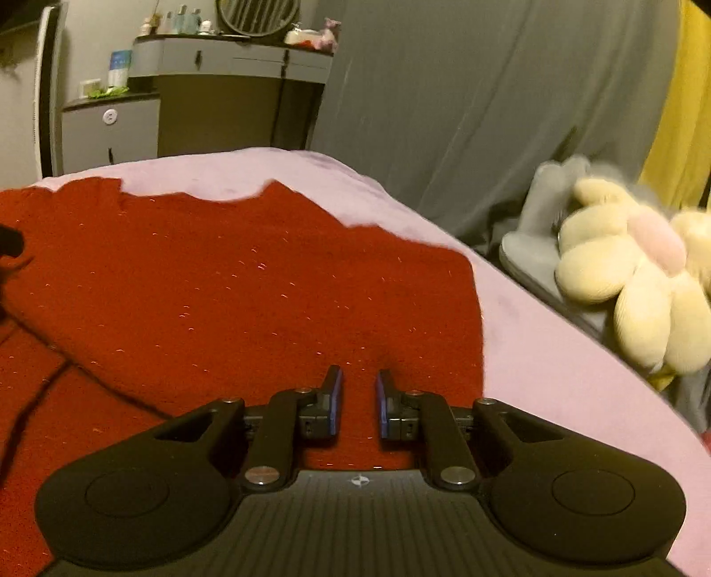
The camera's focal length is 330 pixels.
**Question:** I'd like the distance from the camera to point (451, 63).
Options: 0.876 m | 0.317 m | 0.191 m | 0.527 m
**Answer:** 0.876 m

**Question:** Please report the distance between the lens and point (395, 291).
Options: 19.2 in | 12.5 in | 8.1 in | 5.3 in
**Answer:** 8.1 in

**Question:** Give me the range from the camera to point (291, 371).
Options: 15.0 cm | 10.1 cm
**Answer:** 15.0 cm

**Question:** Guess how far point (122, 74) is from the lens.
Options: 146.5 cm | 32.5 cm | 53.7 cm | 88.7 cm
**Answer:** 88.7 cm

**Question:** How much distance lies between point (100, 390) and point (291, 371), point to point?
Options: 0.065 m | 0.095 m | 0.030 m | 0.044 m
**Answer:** 0.095 m

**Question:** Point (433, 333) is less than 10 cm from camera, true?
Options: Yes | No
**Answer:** No

